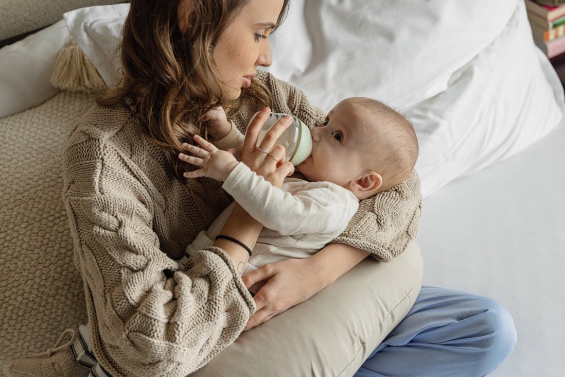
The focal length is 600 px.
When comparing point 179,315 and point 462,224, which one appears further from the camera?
point 462,224

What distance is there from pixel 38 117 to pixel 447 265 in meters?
1.05

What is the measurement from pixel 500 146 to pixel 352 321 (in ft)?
2.89

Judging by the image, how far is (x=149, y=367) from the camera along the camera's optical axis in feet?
2.94

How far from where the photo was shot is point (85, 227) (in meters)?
0.99

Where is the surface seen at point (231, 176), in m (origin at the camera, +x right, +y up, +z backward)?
(-0.08, 0.02, -0.99)

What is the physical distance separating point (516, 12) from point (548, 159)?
46 centimetres

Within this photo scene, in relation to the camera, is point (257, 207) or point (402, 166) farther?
point (402, 166)

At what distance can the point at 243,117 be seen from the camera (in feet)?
4.17

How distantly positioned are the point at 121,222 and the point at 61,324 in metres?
0.34

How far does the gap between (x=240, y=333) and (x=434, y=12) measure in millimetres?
1050

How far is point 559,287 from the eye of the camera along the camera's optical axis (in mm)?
1429

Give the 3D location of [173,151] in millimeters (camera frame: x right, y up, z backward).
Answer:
(-201, 68, -1109)

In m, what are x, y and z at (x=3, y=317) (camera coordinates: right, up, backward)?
(-0.54, -0.25, -1.15)

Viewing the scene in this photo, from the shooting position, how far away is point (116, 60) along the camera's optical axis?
134cm

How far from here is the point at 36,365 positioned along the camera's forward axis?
1082mm

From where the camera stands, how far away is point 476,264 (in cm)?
149

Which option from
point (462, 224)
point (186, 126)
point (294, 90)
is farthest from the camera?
point (462, 224)

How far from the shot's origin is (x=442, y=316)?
1222mm

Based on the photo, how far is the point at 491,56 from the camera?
1.72 metres

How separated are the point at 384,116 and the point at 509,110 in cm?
68

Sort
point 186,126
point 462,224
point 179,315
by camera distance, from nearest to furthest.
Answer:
point 179,315, point 186,126, point 462,224

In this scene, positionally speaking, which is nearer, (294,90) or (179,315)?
(179,315)
